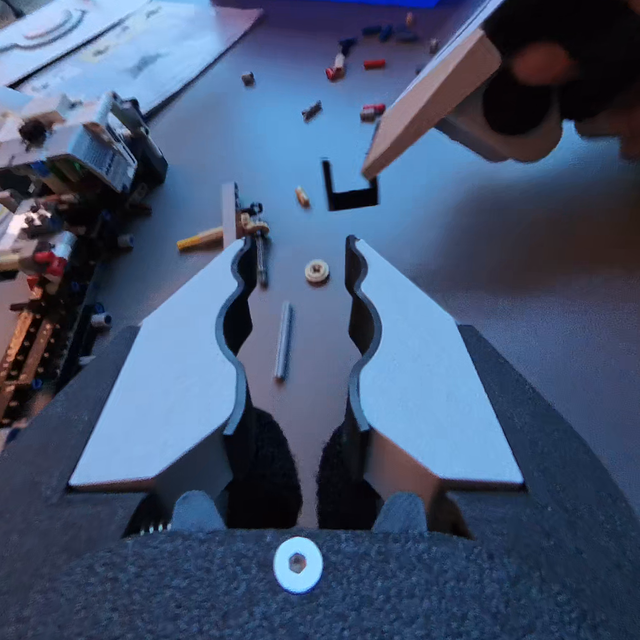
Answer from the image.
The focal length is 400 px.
What depth would a depth sensor at the camera report for the tan bush at column 317, row 270?
(a) 11 cm (b) 69 cm (c) 21 cm (d) 38 cm
=> c
What's the distance between the grey axle at column 283, row 341 and the small grey beam assembly at column 243, row 217?
(a) 13 cm (b) 20 cm (c) 8 cm
=> c
How far does the camera sit from the grey axle at column 283, row 341?
(a) 13 cm (b) 39 cm (c) 19 cm (d) 27 cm
=> c
From the camera's viewpoint, is the small grey beam assembly at column 243, row 217 closer in than the surface at column 253, row 383?
(a) Yes (b) No
=> b
How much distance separates the camera from the surface at column 476, row 305?
(a) 9 cm (b) 2 cm (c) 18 cm (d) 4 cm
=> c
Estimate the distance from the camera to the surface at column 240, row 320.
(a) 11 cm (b) 17 cm
=> a
